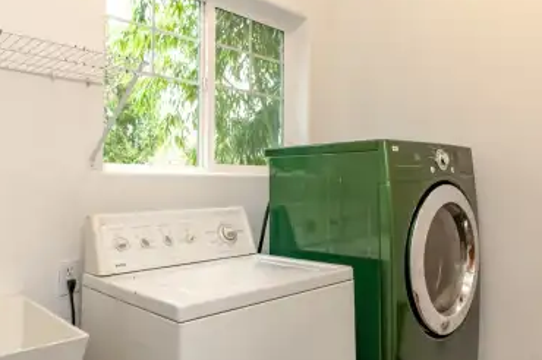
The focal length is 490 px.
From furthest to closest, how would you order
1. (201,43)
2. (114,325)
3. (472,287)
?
(201,43) → (472,287) → (114,325)

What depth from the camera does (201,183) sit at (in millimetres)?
2032

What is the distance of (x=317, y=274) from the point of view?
1458 millimetres

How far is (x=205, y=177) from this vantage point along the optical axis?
205 cm

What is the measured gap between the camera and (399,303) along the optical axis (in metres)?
1.58

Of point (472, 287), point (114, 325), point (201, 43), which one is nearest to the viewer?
point (114, 325)

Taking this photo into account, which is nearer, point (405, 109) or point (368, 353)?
point (368, 353)

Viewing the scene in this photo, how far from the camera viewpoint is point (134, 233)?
1624mm

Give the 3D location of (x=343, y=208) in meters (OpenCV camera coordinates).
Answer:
(0.26, 0.10, 1.71)

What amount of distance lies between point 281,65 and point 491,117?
1142mm

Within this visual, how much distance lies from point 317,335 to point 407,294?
39 centimetres

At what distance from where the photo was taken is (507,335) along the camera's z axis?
1.94 m

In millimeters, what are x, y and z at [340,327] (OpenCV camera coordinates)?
(211, 442, 1485)

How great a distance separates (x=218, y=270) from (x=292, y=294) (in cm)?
36

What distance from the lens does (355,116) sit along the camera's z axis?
248 centimetres

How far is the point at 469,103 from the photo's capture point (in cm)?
205

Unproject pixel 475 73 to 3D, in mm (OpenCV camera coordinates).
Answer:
(876, -456, 2030)

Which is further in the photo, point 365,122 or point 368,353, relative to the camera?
point 365,122

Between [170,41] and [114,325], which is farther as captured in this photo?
[170,41]

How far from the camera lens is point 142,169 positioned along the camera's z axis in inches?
76.5

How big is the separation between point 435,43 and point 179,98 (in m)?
1.18

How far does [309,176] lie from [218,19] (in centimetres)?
97

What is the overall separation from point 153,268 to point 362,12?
1.67 m
